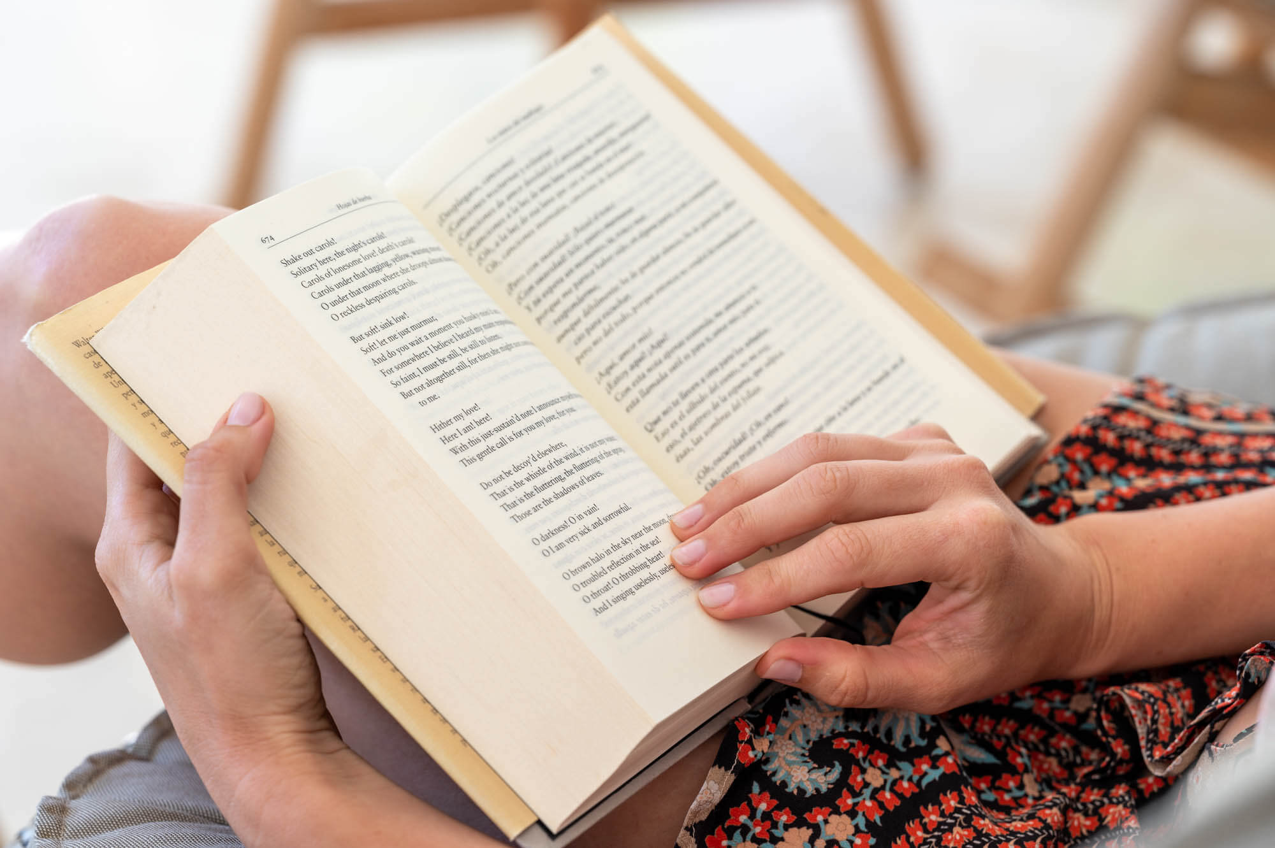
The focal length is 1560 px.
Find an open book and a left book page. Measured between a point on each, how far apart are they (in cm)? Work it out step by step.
Open book: pixel (533, 409), depth ≈ 44.8 cm
Left book page: pixel (441, 481), depth ≈ 42.8 cm
Gap in the image plane ≈ 3.1 cm
Depth gap = 44.8 - 42.8 = 2.0 cm
Straight-line distance = √(gap in the image plane² + depth gap²) = √(3.1² + 2.0²) = 3.7 cm
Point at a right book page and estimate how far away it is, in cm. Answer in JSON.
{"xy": [684, 275], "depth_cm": 51.7}
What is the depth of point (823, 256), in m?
0.541
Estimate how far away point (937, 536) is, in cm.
43.8
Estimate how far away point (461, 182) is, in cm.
51.0
